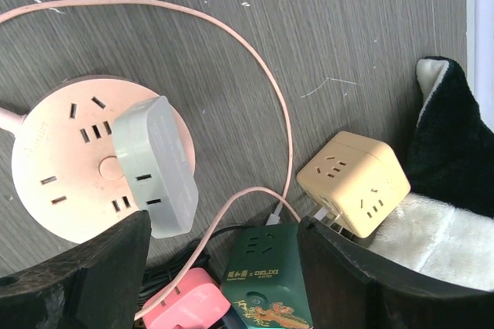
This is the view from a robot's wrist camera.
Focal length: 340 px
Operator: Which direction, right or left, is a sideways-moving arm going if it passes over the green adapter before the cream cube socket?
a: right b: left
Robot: a
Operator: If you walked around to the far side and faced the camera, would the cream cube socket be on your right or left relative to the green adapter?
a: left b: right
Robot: a
